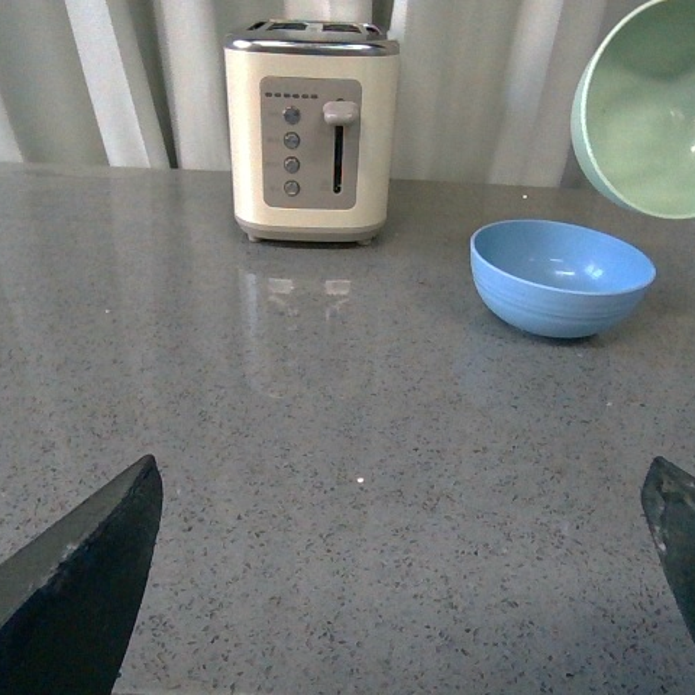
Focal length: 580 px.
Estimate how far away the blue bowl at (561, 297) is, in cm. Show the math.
True size ≈ 11.7 cm
Opposite edges: (471, 264), (642, 295)
Size in the image = √((642 − 471)² + (295 − 264)²) = 174 px
Distance = focal length × true size ÷ size in the image = 580 × 11.7 ÷ 174 = 39.0 cm
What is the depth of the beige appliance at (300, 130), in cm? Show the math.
True size ≈ 14.1 cm
Opposite edges: (231, 129), (392, 133)
Size in the image = √((392 − 231)² + (133 − 129)²) = 161 px
Distance = focal length × true size ÷ size in the image = 580 × 14.1 ÷ 161 = 50.8 cm
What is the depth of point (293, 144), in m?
0.50
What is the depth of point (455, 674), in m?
0.22
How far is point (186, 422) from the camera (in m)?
0.34
